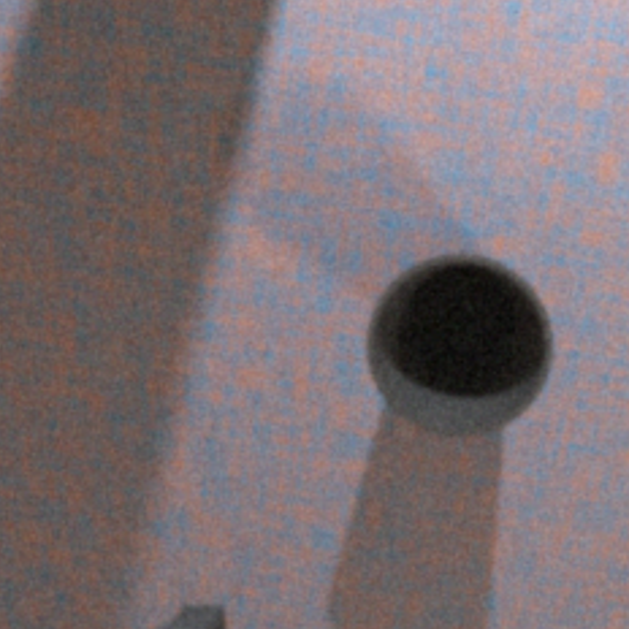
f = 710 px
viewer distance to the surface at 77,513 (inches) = 17.9
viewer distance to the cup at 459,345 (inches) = 14.9
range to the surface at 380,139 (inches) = 14.7
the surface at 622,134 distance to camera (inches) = 13.6
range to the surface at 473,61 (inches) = 14.1
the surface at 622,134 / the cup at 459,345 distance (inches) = 5.2
